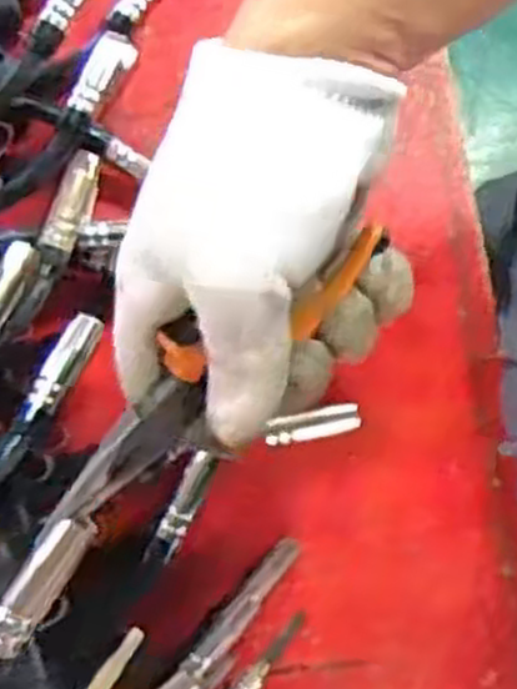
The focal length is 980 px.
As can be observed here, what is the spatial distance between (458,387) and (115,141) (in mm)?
239

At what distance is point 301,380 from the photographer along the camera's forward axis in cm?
34.8

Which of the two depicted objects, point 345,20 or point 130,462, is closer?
point 345,20

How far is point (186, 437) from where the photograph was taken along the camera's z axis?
350 millimetres

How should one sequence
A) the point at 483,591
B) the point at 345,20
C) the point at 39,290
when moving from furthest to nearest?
the point at 483,591 > the point at 39,290 > the point at 345,20

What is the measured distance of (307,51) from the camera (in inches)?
11.42

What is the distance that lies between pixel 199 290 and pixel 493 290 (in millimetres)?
304

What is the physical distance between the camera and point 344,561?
0.551m

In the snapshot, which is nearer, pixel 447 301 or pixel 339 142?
pixel 339 142

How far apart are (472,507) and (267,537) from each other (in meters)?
0.114

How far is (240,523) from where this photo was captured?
0.551m

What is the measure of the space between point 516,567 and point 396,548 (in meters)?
0.065

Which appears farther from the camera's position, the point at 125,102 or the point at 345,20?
the point at 125,102

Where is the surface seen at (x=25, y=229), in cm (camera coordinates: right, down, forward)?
(-12.2, -6.0, 51.1)

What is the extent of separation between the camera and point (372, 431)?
56.1cm

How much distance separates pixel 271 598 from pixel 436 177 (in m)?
0.255

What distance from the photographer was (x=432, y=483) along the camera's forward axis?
1.828 feet

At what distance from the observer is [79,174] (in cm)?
49.1

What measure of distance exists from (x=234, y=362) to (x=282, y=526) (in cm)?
25.3

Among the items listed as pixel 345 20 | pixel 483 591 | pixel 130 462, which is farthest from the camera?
pixel 483 591

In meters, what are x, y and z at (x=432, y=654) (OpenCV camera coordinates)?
(0.093, 0.165, 0.547)

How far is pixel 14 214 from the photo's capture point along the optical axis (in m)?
0.514

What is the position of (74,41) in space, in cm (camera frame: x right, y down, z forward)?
(-10.9, -17.8, 56.5)
